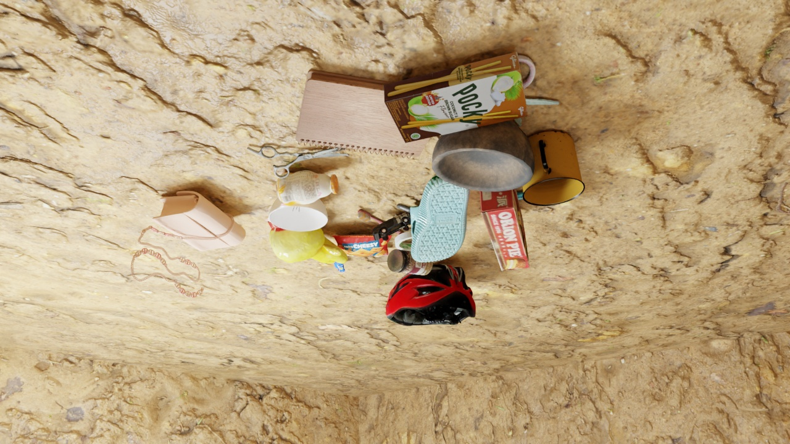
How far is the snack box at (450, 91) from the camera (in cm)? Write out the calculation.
Edge pixels: (388, 111), (535, 73)
Physical size: about 21.5 cm
Size in pixels = sqrt((535 - 388)^2 + (111 - 73)^2) = 152 px
Focal length: about 570 px
Distance from the camera = focal length * physical size / size in pixels = 570 * 21.5 / 152 = 80.6 cm
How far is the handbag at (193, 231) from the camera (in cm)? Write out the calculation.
Edge pixels: (202, 194), (136, 280)
Physical size: about 21.5 cm
Size in pixels = sqrt((202 - 136)^2 + (280 - 194)^2) = 108 px
Distance from the camera = focal length * physical size / size in pixels = 570 * 21.5 / 108 = 113.5 cm
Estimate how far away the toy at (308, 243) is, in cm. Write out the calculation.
Edge pixels: (270, 243), (345, 253)
Physical size: about 16.6 cm
Size in pixels = sqrt((345 - 270)^2 + (253 - 243)^2) = 76 px
Distance from the camera = focal length * physical size / size in pixels = 570 * 16.6 / 76 = 124.5 cm
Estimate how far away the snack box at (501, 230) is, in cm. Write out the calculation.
Edge pixels: (496, 191), (514, 269)
Physical size: about 15.2 cm
Size in pixels = sqrt((514 - 496)^2 + (269 - 191)^2) = 80 px
Distance from the camera = focal length * physical size / size in pixels = 570 * 15.2 / 80 = 108.3 cm
